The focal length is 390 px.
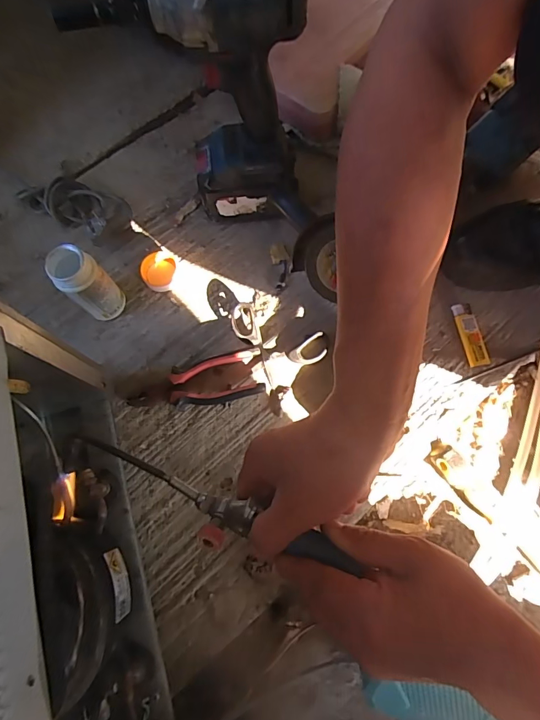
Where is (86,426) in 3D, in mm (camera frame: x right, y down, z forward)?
(-207, 76, 445)

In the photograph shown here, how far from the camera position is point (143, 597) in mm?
399

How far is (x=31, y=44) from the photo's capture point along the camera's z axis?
0.59m

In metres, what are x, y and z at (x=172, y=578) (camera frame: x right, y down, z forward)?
(-0.104, 0.233, 0.422)

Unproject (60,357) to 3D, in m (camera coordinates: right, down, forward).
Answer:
(-0.180, -0.002, 0.338)

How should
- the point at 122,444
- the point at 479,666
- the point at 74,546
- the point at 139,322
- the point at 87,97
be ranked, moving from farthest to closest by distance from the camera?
the point at 87,97, the point at 139,322, the point at 122,444, the point at 74,546, the point at 479,666

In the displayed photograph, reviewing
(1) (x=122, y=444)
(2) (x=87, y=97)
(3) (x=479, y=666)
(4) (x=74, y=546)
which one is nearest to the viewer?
(3) (x=479, y=666)

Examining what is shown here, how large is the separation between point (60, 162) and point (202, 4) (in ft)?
1.15

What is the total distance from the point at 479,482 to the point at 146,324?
446mm

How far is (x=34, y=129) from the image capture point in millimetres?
560

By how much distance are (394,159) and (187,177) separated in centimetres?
40.2

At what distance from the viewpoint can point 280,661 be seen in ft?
1.35

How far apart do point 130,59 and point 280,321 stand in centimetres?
46.1

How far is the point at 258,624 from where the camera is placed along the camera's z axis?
42.3 centimetres

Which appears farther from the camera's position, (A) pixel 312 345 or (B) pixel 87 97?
(B) pixel 87 97

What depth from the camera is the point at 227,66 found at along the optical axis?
361mm

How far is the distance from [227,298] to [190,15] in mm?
277

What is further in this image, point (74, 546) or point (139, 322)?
point (139, 322)

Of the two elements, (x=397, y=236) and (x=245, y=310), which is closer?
(x=397, y=236)

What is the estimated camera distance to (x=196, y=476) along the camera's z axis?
44.6 centimetres

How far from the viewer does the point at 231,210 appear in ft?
1.68

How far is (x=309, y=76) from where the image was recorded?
535 mm

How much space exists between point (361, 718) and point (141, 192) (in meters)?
0.68
